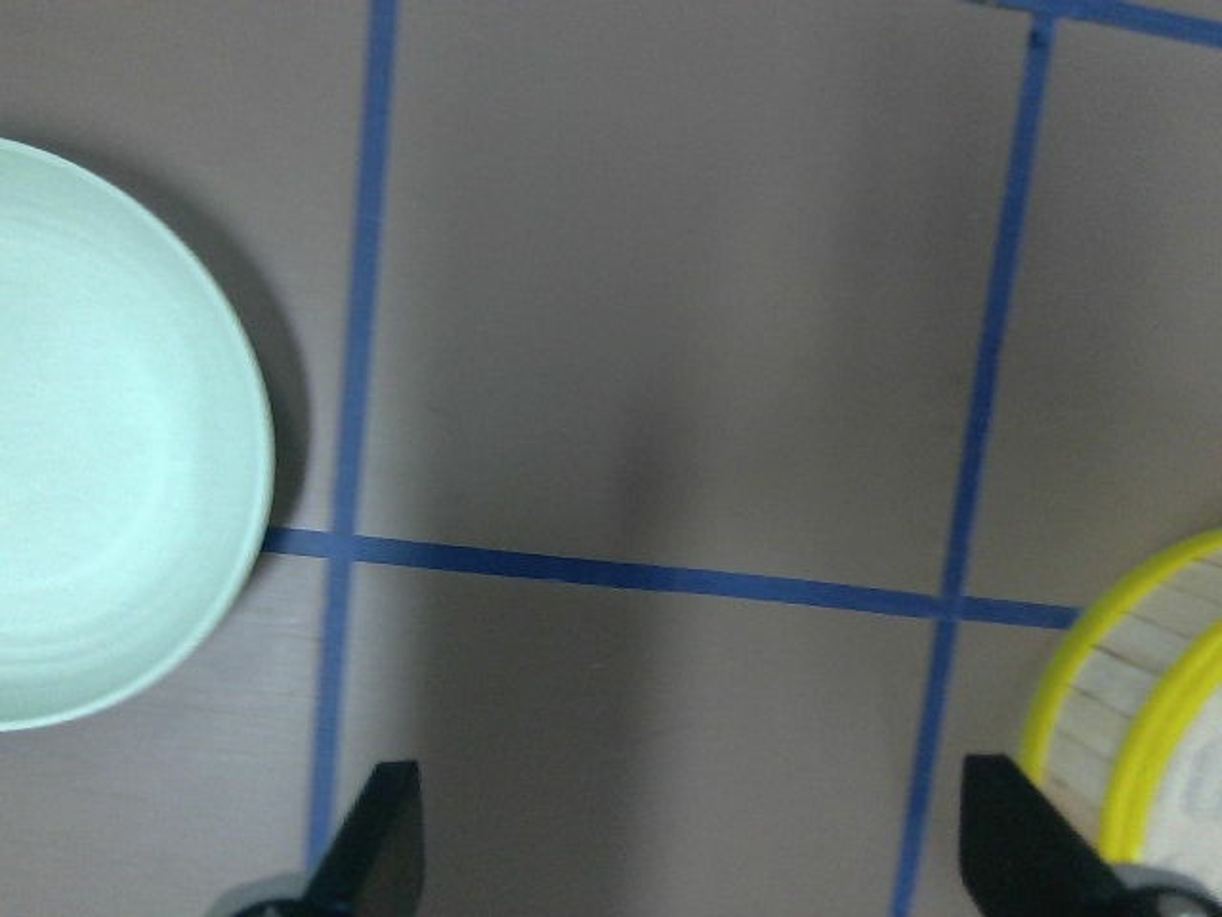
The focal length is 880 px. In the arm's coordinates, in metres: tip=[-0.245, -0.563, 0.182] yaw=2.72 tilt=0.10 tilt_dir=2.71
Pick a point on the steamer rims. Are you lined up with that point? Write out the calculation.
Steamer rims: at (1142, 768)
Going straight down, the gripper lands at: (600, 558)
Error right in the picture ≈ 0.178 m
Error up in the picture ≈ -0.063 m
Picture right, in the arm's axes = (cos(yaw), sin(yaw)) = (cos(2.72), sin(2.72)) = (-0.912, 0.409)
Picture up, in the arm's axes = (-sin(yaw), cos(yaw)) = (-0.409, -0.912)
Move = error right × picture right + error up × picture up = 0.178 × (-0.912, 0.409) + (-0.063) × (-0.409, -0.912) = (-0.137, 0.130) m
Goal = tip + move = (-0.245, -0.563) + (-0.137, 0.130) = (-0.382, -0.433) m
Distance to move = √((-0.137)² + 0.130²) = 0.189 m
Lined up (within 0.02 m)? 0.189 ≥ 0.02, so no
